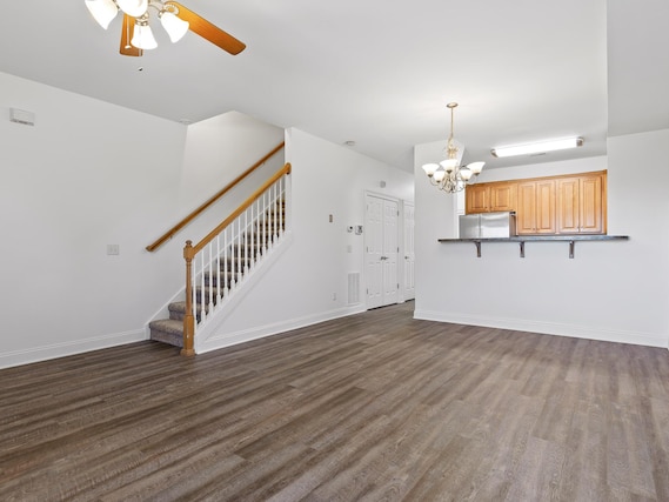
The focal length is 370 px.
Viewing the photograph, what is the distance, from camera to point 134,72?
3.37 m

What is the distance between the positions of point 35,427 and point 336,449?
1.86 meters

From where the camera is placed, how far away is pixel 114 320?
4.14 m

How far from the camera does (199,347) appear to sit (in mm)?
3860

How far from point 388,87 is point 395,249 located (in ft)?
13.2

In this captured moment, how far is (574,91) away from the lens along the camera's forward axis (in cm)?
378

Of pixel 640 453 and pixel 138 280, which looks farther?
pixel 138 280

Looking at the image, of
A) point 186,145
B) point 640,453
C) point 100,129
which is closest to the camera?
point 640,453

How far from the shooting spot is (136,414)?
7.97 ft

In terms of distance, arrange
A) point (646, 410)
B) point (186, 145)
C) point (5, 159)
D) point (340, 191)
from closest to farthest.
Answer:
point (646, 410) → point (5, 159) → point (186, 145) → point (340, 191)

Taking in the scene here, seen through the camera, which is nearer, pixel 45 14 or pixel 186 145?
pixel 45 14

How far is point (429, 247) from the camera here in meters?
5.68

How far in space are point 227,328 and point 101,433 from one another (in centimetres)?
201

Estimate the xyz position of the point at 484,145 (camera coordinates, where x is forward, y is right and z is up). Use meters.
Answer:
(5.71, 2.29, 1.62)

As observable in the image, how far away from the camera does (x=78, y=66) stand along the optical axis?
3.27 meters

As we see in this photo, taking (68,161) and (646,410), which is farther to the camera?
(68,161)

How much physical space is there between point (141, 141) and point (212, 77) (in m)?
1.48

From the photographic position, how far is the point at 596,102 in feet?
13.4

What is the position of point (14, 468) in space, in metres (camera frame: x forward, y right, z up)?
(1.82, -1.59, -1.08)

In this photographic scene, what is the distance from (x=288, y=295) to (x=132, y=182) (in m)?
2.32

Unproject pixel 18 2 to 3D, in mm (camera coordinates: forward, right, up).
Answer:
(2436, -2101, 1647)

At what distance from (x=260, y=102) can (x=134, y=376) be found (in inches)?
119

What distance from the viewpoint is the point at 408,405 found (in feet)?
8.49
